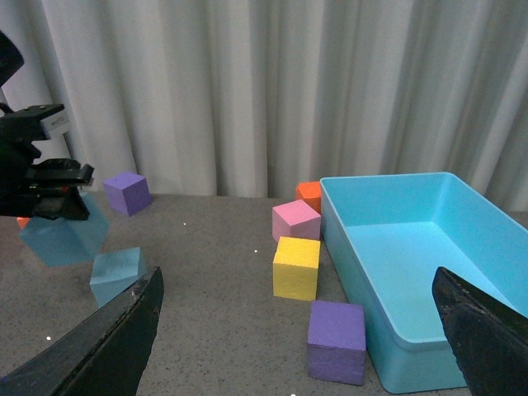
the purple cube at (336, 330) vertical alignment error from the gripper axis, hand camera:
Down by 21.5 centimetres.
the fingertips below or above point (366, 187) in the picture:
Below.
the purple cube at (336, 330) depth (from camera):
33.9 centimetres.
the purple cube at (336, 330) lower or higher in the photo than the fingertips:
Lower.
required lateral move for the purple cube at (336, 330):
Right.
